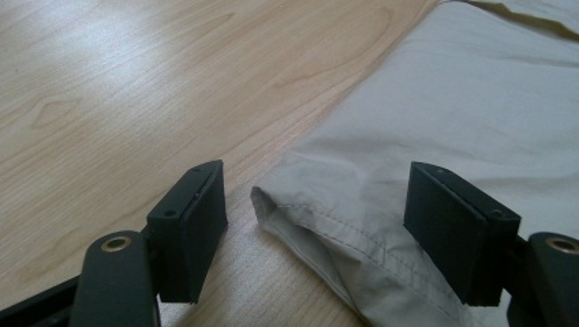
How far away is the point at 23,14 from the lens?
156mm

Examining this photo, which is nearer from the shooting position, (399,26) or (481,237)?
(481,237)

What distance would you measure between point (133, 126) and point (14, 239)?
5.4cm

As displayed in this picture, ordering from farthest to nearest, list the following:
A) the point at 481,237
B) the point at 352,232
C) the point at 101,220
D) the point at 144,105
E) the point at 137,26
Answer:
the point at 137,26
the point at 144,105
the point at 101,220
the point at 352,232
the point at 481,237

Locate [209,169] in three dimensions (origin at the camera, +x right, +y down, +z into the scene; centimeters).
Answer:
(-2.4, 0.2, 8.8)

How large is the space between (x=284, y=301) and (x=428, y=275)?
0.140 ft

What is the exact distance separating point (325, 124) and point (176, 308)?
0.079 m

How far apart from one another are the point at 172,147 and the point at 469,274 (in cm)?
10.6

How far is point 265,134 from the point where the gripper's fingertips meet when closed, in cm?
3.0

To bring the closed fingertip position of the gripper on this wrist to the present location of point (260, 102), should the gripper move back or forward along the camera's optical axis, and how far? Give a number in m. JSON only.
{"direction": "forward", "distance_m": 0.020}

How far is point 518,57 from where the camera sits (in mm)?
155

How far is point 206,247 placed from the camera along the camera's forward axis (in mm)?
78

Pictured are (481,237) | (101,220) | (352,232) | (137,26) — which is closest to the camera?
(481,237)

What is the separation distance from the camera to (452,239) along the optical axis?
69 mm

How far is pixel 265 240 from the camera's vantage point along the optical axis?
0.329 ft

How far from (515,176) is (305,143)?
75 mm

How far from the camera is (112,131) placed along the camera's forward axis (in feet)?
0.396

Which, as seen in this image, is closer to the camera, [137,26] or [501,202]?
[501,202]

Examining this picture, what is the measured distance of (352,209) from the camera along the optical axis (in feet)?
0.285

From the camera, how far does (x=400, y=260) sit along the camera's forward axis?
7.9cm

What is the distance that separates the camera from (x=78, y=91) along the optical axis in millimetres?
130

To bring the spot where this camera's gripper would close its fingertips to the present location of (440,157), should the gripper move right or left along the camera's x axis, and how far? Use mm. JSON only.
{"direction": "right", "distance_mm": 44}

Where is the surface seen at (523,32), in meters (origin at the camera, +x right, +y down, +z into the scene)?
(0.132, -0.075, 0.166)

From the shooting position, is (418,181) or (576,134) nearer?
(418,181)

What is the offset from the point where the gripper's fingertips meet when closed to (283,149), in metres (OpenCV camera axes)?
(-0.012, -0.013, 0.008)

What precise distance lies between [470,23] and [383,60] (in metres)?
0.062

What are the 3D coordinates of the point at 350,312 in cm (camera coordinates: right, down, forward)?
(1.9, 4.6, 9.2)
